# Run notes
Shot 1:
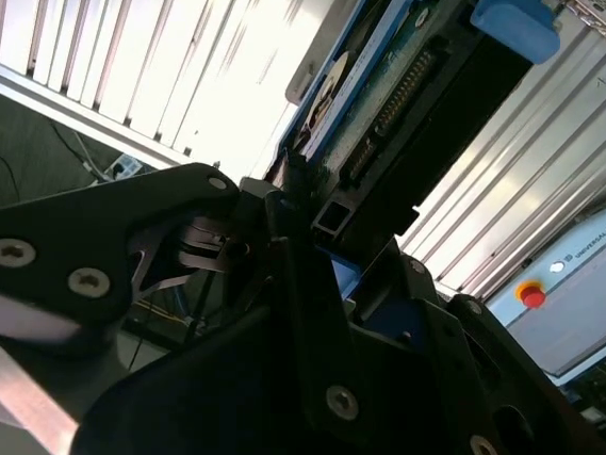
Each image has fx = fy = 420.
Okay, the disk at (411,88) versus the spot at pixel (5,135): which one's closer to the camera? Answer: disk at (411,88)
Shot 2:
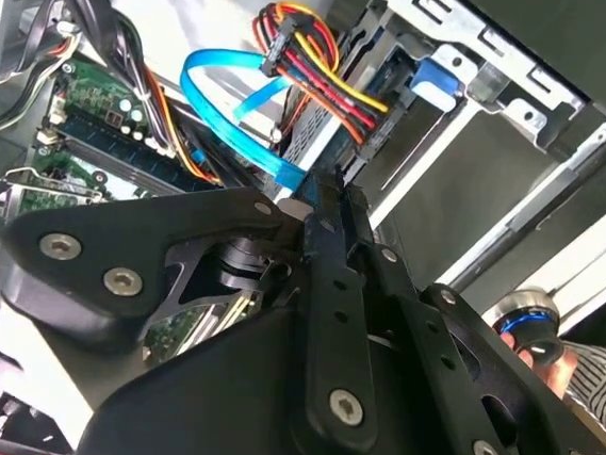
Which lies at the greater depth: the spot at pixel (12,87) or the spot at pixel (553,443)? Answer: spot at pixel (12,87)
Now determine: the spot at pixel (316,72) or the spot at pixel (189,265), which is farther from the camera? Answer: spot at pixel (316,72)
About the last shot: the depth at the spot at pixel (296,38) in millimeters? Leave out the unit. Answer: 150
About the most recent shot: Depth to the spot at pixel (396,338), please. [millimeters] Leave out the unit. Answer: 94
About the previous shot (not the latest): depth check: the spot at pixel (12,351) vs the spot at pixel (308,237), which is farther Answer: spot at pixel (308,237)
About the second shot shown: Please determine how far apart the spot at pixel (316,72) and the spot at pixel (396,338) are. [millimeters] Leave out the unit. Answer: 101
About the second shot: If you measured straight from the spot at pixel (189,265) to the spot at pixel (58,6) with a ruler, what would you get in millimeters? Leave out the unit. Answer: 196
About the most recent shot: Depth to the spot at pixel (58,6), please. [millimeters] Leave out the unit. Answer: 213
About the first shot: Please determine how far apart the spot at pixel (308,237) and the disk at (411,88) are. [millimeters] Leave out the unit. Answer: 45
